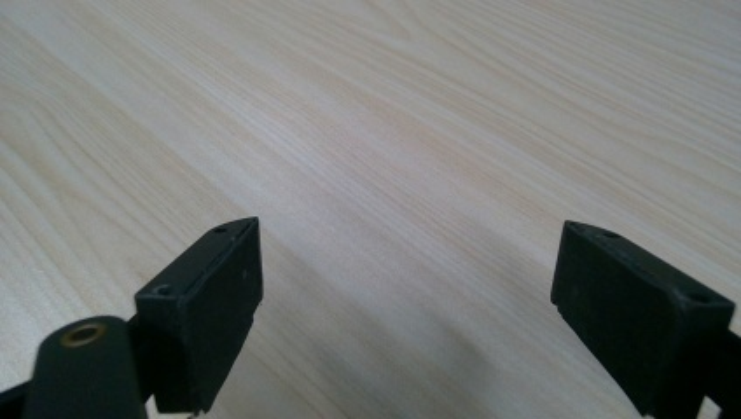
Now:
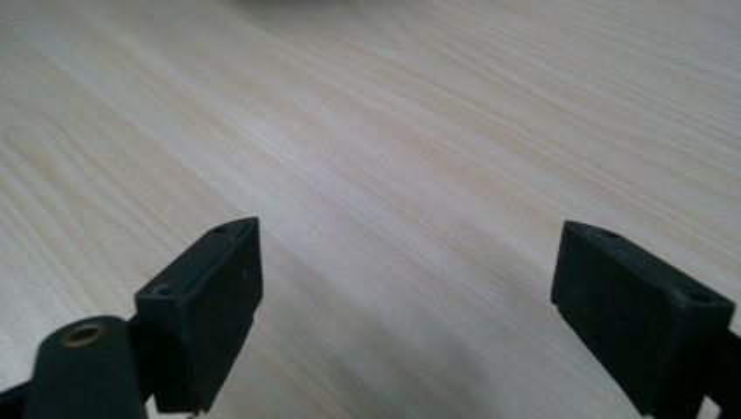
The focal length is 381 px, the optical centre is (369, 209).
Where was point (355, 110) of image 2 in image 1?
[360, 102]
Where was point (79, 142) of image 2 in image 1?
[69, 130]
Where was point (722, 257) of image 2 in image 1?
[738, 264]
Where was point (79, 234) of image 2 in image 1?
[68, 229]
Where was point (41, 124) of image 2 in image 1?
[27, 110]
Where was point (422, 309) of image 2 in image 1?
[428, 314]
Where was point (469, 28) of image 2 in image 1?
[479, 18]
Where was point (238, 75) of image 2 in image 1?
[238, 62]
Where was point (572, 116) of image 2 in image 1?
[584, 112]
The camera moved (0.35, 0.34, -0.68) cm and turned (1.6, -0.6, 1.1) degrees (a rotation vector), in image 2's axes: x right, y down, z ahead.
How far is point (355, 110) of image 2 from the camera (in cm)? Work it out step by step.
Same point in image 1: (360, 102)
Lens distortion: small
With the camera's turn undone = (360, 102) rotated by (-1.6, 0.6, -1.1) degrees = (362, 114)
Disparity in x = 362 - 355 = 7 px, too small to triangulate
Estimated depth ≈ 18.6 cm
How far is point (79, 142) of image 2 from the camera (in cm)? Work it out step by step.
Same point in image 1: (69, 130)
Lens distortion: small
With the camera's turn undone = (69, 130) rotated by (-1.6, 0.6, -1.1) degrees = (76, 147)
Disparity in y = 147 - 142 = 5 px, too small to triangulate
Estimated depth ≈ 16.5 cm
